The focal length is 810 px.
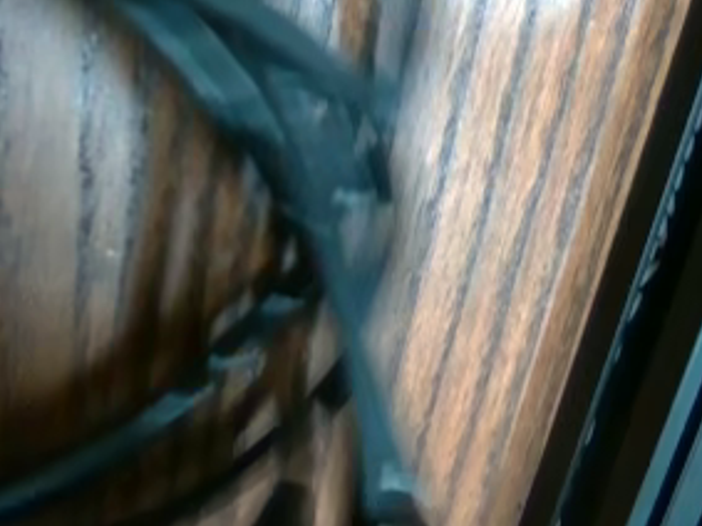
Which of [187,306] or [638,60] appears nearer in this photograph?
[187,306]

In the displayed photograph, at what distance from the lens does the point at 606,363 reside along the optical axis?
5.35 inches

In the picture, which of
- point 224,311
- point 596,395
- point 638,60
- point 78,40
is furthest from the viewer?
point 596,395

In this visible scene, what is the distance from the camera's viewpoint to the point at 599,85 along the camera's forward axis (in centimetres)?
11.4

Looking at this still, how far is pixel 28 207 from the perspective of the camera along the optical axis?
0.076 meters

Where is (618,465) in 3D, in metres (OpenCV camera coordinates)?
(0.045, 0.034, 0.136)

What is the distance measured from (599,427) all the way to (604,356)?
1.4cm

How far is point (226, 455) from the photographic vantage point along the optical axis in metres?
0.102

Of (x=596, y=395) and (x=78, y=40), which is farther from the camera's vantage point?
(x=596, y=395)

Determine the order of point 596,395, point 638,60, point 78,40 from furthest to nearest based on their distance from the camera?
point 596,395, point 638,60, point 78,40

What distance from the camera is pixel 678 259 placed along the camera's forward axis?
5.18 inches

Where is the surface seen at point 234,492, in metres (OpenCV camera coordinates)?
(-0.015, 0.030, 0.106)

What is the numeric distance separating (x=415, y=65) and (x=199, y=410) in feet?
0.158

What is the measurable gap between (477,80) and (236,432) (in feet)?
0.175

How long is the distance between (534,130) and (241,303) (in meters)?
0.047

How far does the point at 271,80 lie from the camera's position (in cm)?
8.4

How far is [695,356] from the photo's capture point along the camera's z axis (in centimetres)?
12.6

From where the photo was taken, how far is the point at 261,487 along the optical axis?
108mm

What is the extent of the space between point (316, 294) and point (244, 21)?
35mm

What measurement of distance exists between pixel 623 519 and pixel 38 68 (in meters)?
0.115

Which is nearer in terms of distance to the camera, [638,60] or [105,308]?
[105,308]

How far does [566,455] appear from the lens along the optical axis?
0.143 m

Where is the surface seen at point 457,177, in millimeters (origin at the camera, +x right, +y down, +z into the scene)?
(14, -11, 106)
